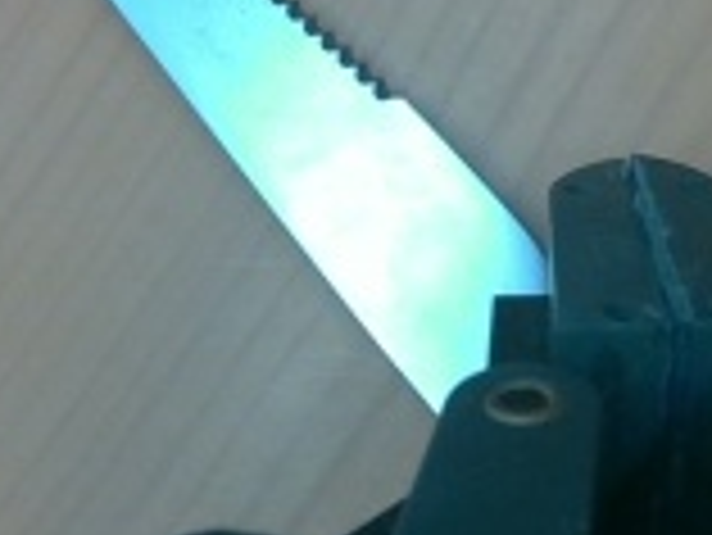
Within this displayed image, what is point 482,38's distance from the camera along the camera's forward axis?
119 millimetres

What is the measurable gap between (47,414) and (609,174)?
0.236ft

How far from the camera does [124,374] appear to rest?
0.126 m

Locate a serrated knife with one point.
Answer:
(242, 83)

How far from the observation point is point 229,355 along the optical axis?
0.122 meters

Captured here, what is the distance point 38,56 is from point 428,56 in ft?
0.168

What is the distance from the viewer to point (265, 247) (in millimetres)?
123

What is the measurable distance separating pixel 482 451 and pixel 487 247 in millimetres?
32

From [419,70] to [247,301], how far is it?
35mm

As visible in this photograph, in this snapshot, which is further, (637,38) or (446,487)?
(637,38)

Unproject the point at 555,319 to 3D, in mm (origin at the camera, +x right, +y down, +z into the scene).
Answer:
(15, 4, 75)

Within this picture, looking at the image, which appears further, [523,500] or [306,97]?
[306,97]

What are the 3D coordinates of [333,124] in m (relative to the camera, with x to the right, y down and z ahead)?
(-0.002, -0.014, 0.100)

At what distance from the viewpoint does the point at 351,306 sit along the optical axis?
103mm

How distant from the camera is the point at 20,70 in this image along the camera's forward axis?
0.135 metres

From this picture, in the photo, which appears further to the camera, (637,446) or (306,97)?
(306,97)

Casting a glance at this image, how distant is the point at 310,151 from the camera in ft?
0.331

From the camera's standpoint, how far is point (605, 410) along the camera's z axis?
2.98 inches
